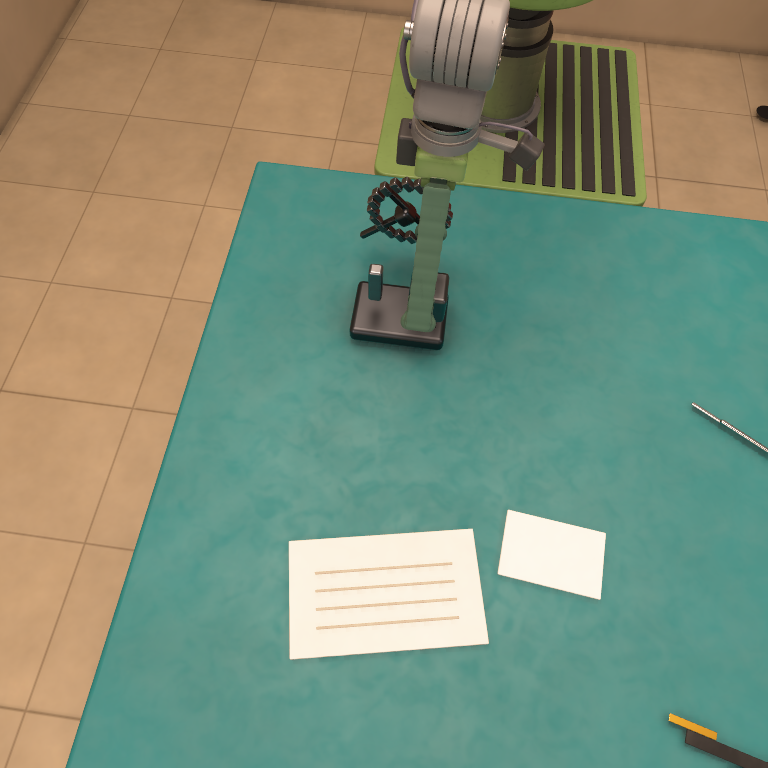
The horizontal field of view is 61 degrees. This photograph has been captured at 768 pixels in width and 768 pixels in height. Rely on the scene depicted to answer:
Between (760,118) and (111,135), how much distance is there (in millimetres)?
2203

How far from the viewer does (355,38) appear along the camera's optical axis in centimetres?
240.2

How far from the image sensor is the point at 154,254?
1.91 m

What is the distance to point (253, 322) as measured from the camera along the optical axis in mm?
914

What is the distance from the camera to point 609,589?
2.473ft

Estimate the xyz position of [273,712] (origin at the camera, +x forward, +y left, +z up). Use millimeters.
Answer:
(685, 116, -346)

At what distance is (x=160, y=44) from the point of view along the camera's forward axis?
235.6cm

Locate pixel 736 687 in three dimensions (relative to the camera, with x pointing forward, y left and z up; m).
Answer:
(0.708, -0.384, -0.330)

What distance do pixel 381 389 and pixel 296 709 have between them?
1.288 feet

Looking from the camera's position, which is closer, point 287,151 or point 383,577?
point 383,577

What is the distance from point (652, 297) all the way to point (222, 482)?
25.96 inches

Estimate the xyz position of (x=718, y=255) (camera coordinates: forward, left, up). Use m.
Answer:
(0.994, -0.511, 0.196)

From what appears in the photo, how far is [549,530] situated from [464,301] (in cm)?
34.5

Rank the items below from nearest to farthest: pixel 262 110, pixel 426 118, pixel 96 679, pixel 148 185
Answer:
pixel 426 118
pixel 96 679
pixel 148 185
pixel 262 110

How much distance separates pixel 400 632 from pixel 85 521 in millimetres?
1082

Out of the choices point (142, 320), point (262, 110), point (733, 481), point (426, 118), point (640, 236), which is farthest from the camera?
point (262, 110)

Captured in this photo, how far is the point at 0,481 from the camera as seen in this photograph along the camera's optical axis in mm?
1570

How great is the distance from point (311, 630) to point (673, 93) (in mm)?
2329

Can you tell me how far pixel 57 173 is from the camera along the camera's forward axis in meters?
2.05

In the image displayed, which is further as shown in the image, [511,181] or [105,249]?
[105,249]

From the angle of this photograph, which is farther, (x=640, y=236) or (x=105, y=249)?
(x=105, y=249)

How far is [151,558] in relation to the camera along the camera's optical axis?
756mm

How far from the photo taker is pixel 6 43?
209.1 cm
